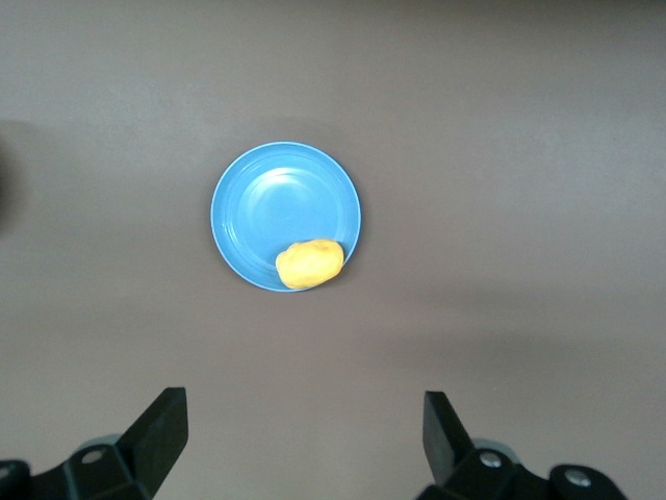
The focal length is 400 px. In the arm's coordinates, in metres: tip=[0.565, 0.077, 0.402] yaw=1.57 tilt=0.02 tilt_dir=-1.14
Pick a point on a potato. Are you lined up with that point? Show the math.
Potato: at (310, 263)
Spot straight below the gripper: (328, 263)
Gap right in the image ≈ -0.023 m
Gap up in the image ≈ 0.002 m
Image right, in the arm's axes = (cos(yaw), sin(yaw)) = (cos(1.57), sin(1.57)) = (0.001, 1.000)
Image up, in the arm's axes = (-sin(yaw), cos(yaw)) = (-1.000, 0.001)
Move = gap right × image right + gap up × image up = -0.023 × (0.001, 1.000) + 0.002 × (-1.000, 0.001) = (-0.002, -0.023) m
New position = tip + move = (0.565, 0.077) + (-0.002, -0.023) = (0.563, 0.054) m
Distance to move = √((-0.002)² + (-0.023)²) = 0.023 m
Lined up (within 0.02 m)? 0.023 ≥ 0.02, so no
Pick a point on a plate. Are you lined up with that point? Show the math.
Plate: at (285, 193)
Spot straight below the gripper: (328, 263)
Gap right in the image ≈ -0.058 m
Gap up in the image ≈ 0.092 m
Image right, in the arm's axes = (cos(yaw), sin(yaw)) = (cos(1.57), sin(1.57)) = (0.001, 1.000)
Image up, in the arm's axes = (-sin(yaw), cos(yaw)) = (-1.000, 0.001)
Move = gap right × image right + gap up × image up = -0.058 × (0.001, 1.000) + 0.092 × (-1.000, 0.001) = (-0.092, -0.058) m
New position = tip + move = (0.565, 0.077) + (-0.092, -0.058) = (0.473, 0.019) m
Distance to move = √((-0.092)² + (-0.058)²) = 0.109 m
Lined up (within 0.02 m)? 0.109 ≥ 0.02, so no
